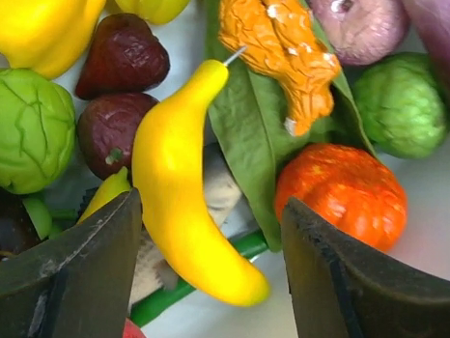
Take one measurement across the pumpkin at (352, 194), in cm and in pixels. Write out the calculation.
Physical size ≈ 7.2 cm
Opposite edges: (281, 172), (406, 211)
Apparent size = sqrt((406 - 281)^2 + (211 - 172)^2) = 131 px
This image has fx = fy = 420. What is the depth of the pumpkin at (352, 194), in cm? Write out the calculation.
Distance = focal length * physical size / apparent size = 420 * 7.2 / 131 = 23.1 cm
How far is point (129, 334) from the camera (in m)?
0.24
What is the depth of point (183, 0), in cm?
25.2
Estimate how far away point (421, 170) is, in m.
0.29
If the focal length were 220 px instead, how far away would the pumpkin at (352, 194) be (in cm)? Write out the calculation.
Distance = focal length * physical size / apparent size = 220 * 7.2 / 131 = 12.1 cm
